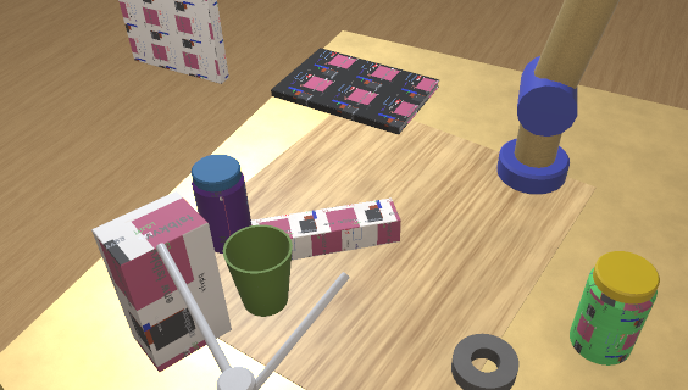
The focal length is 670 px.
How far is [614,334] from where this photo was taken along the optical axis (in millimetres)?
682

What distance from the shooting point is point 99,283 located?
0.84 metres

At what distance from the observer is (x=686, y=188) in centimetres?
95.3

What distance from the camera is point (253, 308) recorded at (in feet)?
2.55

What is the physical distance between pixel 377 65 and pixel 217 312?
0.62 metres

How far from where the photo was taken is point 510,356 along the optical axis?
2.333 ft

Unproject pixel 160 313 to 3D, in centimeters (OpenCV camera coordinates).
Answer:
(-18.7, 12.2, 68.4)

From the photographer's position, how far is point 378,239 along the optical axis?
86.6 cm

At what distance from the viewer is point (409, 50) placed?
50.11 inches

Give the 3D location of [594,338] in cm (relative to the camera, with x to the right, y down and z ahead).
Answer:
(27.0, 15.4, 69.8)

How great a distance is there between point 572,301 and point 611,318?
126mm

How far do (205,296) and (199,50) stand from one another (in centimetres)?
224.1

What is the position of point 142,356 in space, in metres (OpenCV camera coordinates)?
(-0.226, 0.181, 0.750)

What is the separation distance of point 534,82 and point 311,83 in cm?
42.8

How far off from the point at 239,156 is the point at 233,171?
229 millimetres

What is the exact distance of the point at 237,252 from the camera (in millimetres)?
778

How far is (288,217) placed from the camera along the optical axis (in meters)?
0.86
